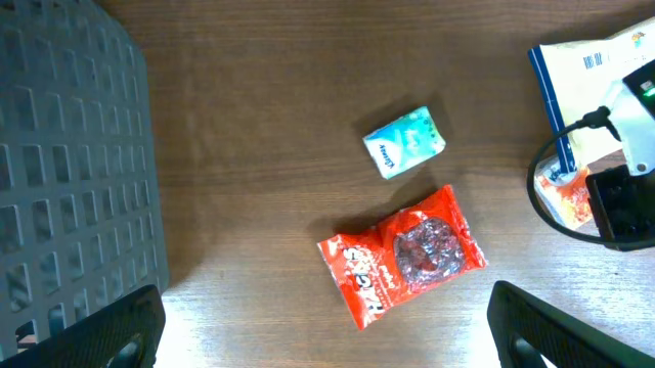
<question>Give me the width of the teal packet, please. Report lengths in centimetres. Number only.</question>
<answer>5.1</answer>
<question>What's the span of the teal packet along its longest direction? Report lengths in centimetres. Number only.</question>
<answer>7.5</answer>
